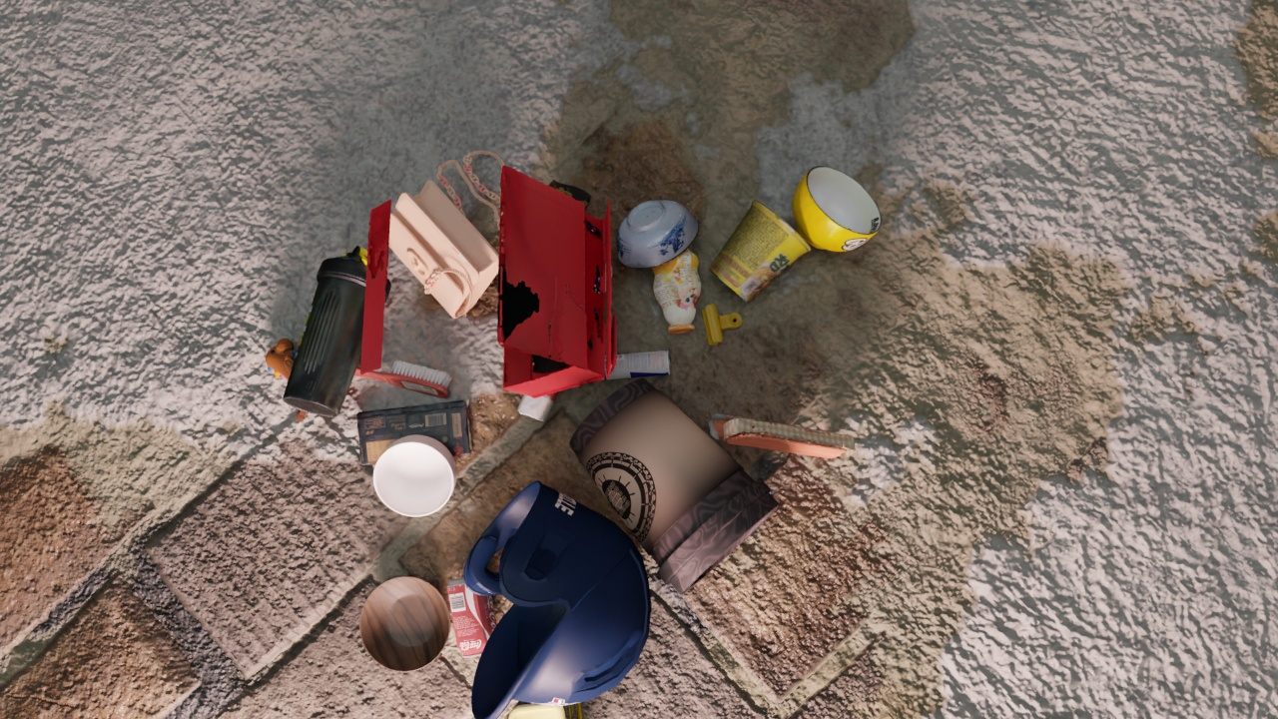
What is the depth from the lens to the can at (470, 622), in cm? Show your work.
Edges: (462, 579), (475, 655)
True size parallel to the image plane ~ 10.0 cm
Apparent size = sqrt((475 - 462)**2 + (655 - 579)**2) = 77 px
Focal length ~ 920 px
Distance = focal length * true size / apparent size = 920 * 10.0 / 77 = 119.5 cm
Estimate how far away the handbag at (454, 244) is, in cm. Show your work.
Edges: (465, 154), (456, 318)
True size parallel to the image plane ~ 22.3 cm
Apparent size = sqrt((465 - 456)**2 + (318 - 154)**2) = 164 px
Distance = focal length * true size / apparent size = 920 * 22.3 / 164 = 125.1 cm
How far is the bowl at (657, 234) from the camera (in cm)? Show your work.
Edges: (617, 233), (697, 233)
True size parallel to the image plane ~ 10.4 cm
Apparent size = 697 - 617 = 80 px
Distance = focal length * true size / apparent size = 920 * 10.4 / 80 = 119.6 cm
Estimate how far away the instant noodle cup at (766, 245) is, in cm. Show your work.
Edges: (785, 221), (729, 289)
True size parallel to the image plane ~ 11.3 cm
Apparent size = sqrt((785 - 729)**2 + (289 - 221)**2) = 88 px
Distance = focal length * true size / apparent size = 920 * 11.3 / 88 = 118.1 cm
